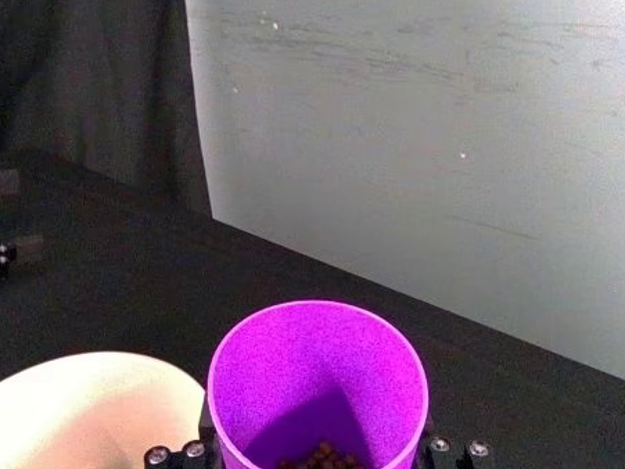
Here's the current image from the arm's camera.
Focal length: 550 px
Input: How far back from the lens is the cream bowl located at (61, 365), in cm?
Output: 29.4 cm
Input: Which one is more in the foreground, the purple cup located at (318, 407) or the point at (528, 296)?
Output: the purple cup located at (318, 407)
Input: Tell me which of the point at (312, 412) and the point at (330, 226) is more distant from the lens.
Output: the point at (330, 226)
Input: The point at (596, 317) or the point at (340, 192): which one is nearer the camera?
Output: the point at (596, 317)
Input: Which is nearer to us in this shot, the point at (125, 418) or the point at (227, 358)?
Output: the point at (227, 358)
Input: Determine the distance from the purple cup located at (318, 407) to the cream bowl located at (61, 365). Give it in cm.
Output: 18.6 cm
